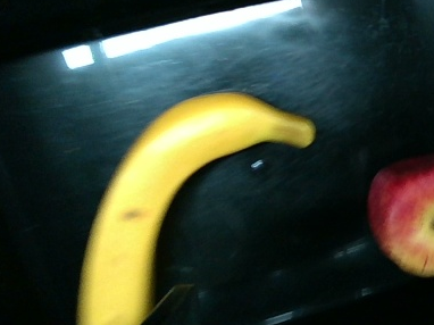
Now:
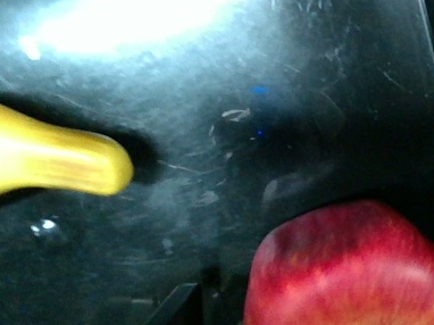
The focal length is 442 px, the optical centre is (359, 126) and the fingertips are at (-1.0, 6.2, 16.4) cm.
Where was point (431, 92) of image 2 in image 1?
out of view
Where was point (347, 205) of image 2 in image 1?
[421, 155]
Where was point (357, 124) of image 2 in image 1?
[422, 115]
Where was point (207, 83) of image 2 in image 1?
[345, 92]
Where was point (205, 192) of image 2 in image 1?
[340, 150]
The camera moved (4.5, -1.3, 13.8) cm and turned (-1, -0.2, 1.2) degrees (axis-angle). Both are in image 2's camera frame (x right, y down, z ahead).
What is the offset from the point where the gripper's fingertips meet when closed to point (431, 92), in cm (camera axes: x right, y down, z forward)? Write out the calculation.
In image 1: out of view, so can't triangulate
Depth by eye ~ 17.2 cm
Right of the camera = (x - centre x) * depth / focal length = (431 - 359) * 17.2 / 442 = 2.8 cm
Down from the camera = (y - centre y) * depth / focal length = (92 - 126) * 17.2 / 442 = -1.3 cm
Offset = (right, down, depth) - fingertips = (2.8, -1.3, 17.2) - (-1.0, 6.2, 16.4) = (3.8, -7.5, 0.8) cm
Between the fingers? no
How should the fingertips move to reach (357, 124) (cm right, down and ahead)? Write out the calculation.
In image 1: (422, 115)
Lens distortion: small
Corrected for the turn = (422, 115) rotated by (1, 0.2, -1.2) degrees = (423, 106)
Parallax in x = 423 - 357 = 66 px
Pixels from centre = 423 - 359 = 64 px
Depth = (focal length * move right - pixels from centre * move ahead) / parallax = (442 * 4.5 - 64 * 13.8) / 66 = (1989 - 883.2) / 66 = 1105.8 / 66 = 16.8 cm
Right of the camera = (x - centre x) * depth / focal length = (357 - 359) * 16.8 / 442 = -0.1 cm
Down from the camera = (y - centre y) * depth / focal length = (124 - 126) * 16.8 / 442 = -0.1 cm
Offset = (right, down, depth) - fingertips = (-0.1, -0.1, 16.8) - (-1.0, 6.2, 16.4) = (0.9, -6.3, 0.4) cm
Between the fingers? no
